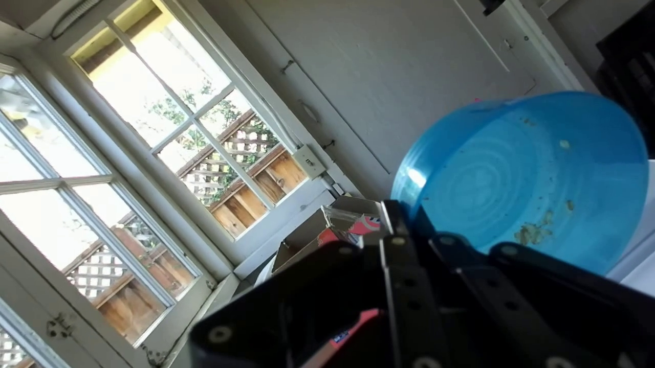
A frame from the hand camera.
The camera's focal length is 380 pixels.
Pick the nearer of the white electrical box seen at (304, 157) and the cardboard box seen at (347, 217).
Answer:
cardboard box
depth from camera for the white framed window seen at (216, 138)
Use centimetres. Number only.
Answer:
128.1
